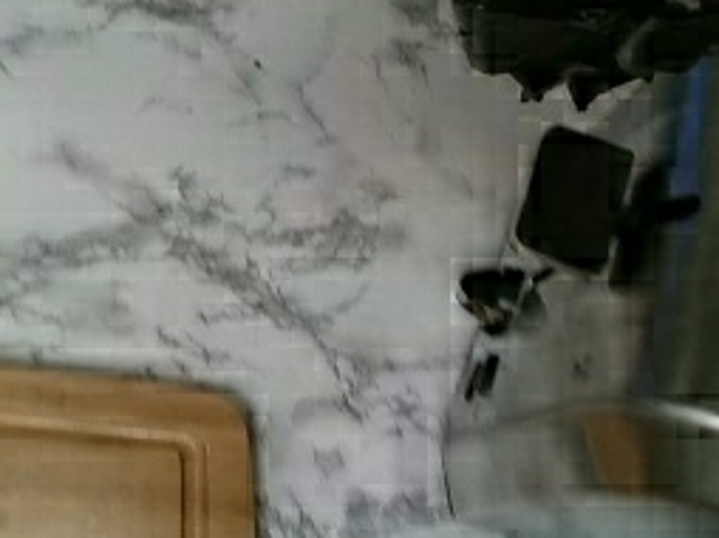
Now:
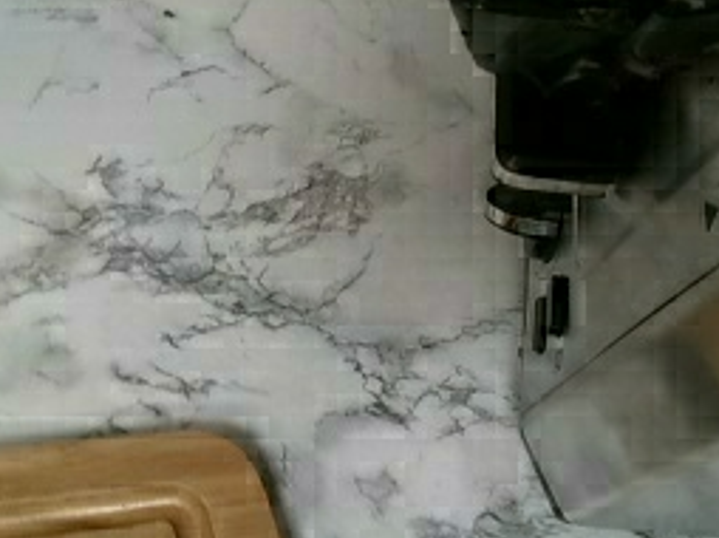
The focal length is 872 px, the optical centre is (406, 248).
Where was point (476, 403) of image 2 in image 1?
[416, 418]
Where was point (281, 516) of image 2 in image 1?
[256, 466]
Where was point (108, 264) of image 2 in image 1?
[170, 251]
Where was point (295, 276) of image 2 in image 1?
[306, 291]
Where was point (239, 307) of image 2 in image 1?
[259, 305]
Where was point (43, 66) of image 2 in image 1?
[153, 83]
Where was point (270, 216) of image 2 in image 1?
[298, 241]
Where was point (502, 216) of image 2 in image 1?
[465, 298]
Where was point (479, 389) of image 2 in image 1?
[421, 408]
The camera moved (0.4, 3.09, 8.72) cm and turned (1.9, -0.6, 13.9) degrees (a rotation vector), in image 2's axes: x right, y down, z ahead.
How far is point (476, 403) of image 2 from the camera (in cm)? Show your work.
Same point in image 1: (416, 418)
Lens distortion: small
With the camera's turn undone = (416, 418) rotated by (-1.9, 0.6, -13.9) degrees = (470, 439)
Parallax in y = 439 - 403 = 36 px
Pixels from centre = 439 - 248 = 191 px
Depth = (focal length · move down - pixels from centre · move ahead) / parallax = (872 · 3.09 - 191 · 8.72) / 36 = (2694.48 - 1665.52) / 36 = 1028.96 / 36 = 28.6 cm
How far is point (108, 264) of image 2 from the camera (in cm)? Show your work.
Same point in image 1: (170, 251)
Lens distortion: small
With the camera's turn undone = (170, 251) rotated by (-1.9, 0.6, -13.9) degrees = (190, 335)
Parallax in x = 190 - 108 = 82 px
Pixels from centre = 190 - 406 = -216 px
Depth = (focal length · move right - pixels from centre · move ahead) / parallax = (872 · 0.4 - (-216) · 8.72) / 82 = (348.8 - (-1883.52)) / 82 = 2232.32 / 82 = 27.2 cm
